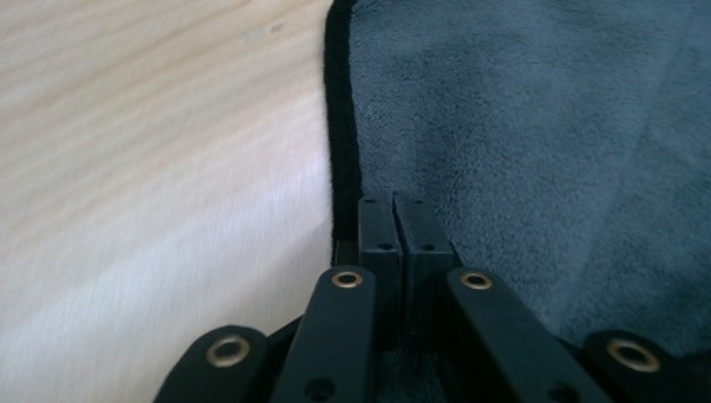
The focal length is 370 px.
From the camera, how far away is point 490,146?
0.119 m

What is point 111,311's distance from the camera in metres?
0.096

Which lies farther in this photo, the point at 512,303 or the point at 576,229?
the point at 576,229

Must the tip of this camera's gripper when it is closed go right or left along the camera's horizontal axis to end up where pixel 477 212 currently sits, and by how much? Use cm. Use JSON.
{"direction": "right", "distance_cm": 2.5}

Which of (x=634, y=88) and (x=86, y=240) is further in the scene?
(x=634, y=88)

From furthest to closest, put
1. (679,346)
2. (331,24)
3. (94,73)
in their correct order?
1. (331,24)
2. (94,73)
3. (679,346)

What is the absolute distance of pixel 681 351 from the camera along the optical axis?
92 mm

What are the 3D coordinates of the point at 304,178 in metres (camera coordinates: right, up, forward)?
(-0.017, 0.008, 0.121)

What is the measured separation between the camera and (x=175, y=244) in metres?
0.106

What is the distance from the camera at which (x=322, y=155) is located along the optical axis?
122mm

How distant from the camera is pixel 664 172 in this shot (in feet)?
0.417

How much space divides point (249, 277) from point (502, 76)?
11.8 centimetres

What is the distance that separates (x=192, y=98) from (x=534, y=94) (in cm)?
12.7

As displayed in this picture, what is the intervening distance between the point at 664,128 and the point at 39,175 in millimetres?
220

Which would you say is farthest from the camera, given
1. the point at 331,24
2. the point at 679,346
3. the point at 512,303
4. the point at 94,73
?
the point at 331,24

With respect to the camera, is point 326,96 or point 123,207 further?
point 326,96

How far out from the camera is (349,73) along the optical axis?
5.34 inches

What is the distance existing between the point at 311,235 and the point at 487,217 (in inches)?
2.06

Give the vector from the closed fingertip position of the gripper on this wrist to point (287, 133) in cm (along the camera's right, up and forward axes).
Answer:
(-3.4, 3.2, 1.5)

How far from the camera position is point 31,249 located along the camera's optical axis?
3.93 inches

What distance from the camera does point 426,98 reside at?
0.430 feet

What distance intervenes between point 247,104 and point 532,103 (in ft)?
0.346

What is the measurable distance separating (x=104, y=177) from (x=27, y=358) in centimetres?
5.1

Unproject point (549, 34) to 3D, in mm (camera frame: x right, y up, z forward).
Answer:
(88, 76, 164)

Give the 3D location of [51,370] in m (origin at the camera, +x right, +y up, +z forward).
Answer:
(-0.075, -0.041, 0.089)

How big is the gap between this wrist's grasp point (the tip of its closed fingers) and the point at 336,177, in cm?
2.2

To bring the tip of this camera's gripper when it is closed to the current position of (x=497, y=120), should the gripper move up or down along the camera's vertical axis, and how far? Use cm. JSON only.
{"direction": "up", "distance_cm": 3.6}
